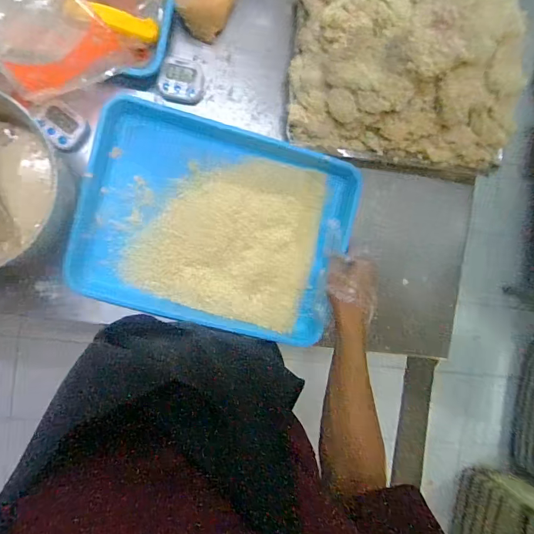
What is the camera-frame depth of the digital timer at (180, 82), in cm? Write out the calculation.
Edge pixels: (156, 81), (205, 81)
Actual span parallel to the image plane ~ 7.7 cm
Span in the image = 205 - 156 = 49 px
Focal length ~ 380 px
Distance from the camera = focal length * actual span / span in the image = 380 * 7.7 / 49 = 59.7 cm
